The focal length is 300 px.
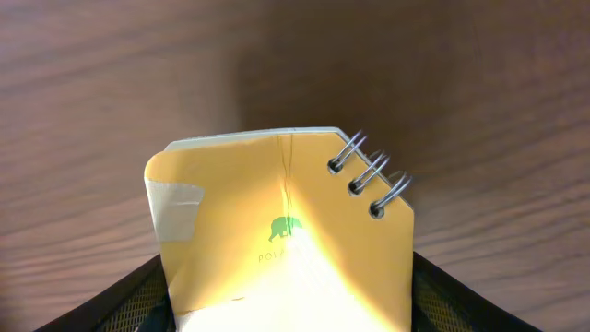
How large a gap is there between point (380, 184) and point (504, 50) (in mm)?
66

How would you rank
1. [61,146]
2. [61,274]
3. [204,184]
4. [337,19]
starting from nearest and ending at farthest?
[204,184] < [337,19] < [61,146] < [61,274]

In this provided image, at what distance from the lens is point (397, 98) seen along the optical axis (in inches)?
4.33

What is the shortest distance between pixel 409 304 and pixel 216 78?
0.102 metres

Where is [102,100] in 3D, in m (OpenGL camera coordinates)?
(-0.083, 0.028, -0.129)

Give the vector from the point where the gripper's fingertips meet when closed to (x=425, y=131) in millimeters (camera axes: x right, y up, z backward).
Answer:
(50, 47, -16)

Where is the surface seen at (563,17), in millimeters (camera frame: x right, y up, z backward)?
(87, 47, -96)

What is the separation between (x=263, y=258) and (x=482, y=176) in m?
0.088

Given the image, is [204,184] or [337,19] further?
[337,19]

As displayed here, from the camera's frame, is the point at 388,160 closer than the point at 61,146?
Yes

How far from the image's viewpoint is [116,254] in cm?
15.0

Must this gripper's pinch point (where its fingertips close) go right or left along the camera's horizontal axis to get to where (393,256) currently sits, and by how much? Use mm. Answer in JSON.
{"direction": "right", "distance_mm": 28}

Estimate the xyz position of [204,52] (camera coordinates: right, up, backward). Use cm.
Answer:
(-3.5, 4.4, -11.7)

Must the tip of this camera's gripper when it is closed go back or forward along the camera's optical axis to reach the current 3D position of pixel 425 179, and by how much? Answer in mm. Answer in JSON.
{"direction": "forward", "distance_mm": 21}

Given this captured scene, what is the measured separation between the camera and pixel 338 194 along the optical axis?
0.085m

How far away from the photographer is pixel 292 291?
8.7 cm

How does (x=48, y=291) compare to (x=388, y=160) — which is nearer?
(x=388, y=160)

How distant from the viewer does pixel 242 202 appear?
0.262ft

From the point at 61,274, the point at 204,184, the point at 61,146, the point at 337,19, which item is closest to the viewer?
the point at 204,184

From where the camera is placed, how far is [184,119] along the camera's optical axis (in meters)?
0.125

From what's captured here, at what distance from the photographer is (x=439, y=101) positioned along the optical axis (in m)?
0.108

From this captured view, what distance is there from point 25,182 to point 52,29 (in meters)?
0.077

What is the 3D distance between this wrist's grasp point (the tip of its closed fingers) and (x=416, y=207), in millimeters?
58

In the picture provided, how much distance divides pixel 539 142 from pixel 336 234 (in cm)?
8.4

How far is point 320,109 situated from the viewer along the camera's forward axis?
0.115m

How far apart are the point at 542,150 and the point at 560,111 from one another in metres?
0.014

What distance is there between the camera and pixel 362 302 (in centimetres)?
7.9
